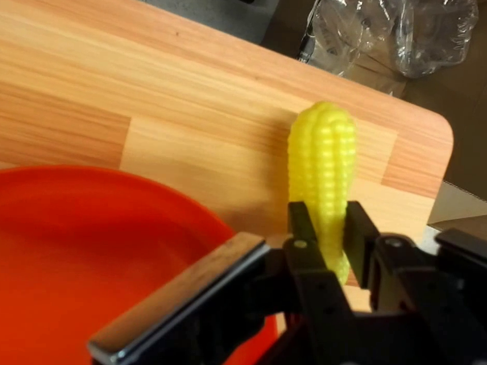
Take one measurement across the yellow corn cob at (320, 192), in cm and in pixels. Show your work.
Physical size ≈ 2.6 cm
Opposite edges: (289, 191), (347, 193)
Apparent size = √((347 − 289)² + (193 − 191)²) = 58 px
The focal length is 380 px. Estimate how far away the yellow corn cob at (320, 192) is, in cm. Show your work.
Distance = focal length × physical size / apparent size = 380 × 2.6 / 58 = 17.0 cm
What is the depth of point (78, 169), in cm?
15.0
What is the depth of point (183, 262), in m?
0.18
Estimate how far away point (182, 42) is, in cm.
16.3
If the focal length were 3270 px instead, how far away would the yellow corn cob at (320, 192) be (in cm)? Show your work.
Distance = focal length × physical size / apparent size = 3270 × 2.6 / 58 = 146.6 cm
